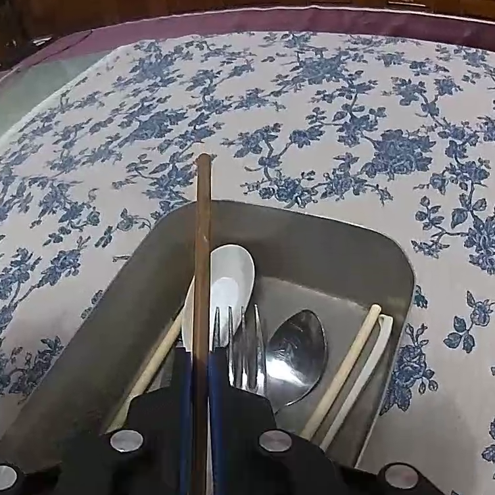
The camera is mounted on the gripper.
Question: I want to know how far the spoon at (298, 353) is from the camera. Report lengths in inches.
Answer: 6.7

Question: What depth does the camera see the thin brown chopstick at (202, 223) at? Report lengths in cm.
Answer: 15.1

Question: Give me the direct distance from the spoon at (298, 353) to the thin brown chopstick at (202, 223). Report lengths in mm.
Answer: 72

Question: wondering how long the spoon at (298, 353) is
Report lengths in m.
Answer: 0.040

